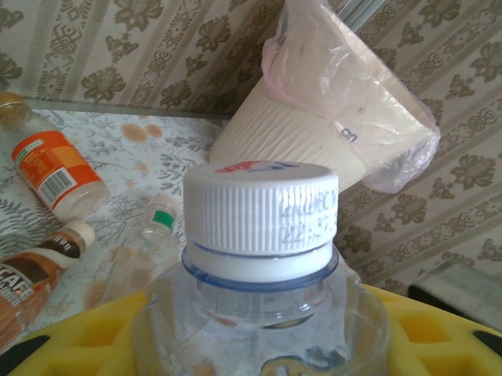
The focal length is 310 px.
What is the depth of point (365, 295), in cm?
8.1
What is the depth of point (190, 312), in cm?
7.7
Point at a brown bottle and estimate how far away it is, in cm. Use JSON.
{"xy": [30, 274], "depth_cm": 24.0}
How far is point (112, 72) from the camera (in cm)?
45.9
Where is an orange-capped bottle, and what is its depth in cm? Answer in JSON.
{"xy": [49, 162], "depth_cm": 30.4}
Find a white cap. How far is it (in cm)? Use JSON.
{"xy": [260, 209], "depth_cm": 6.9}
